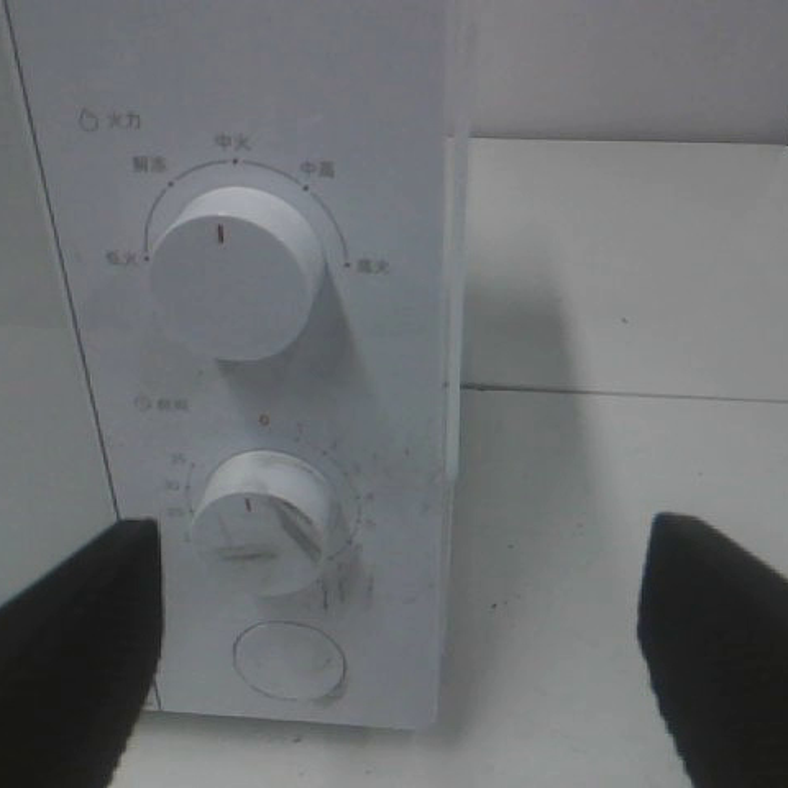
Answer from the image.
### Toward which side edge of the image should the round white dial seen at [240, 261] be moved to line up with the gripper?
right

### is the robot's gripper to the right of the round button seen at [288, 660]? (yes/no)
yes

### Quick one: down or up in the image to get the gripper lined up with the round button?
down

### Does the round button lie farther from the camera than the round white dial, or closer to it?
farther

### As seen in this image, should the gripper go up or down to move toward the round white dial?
up

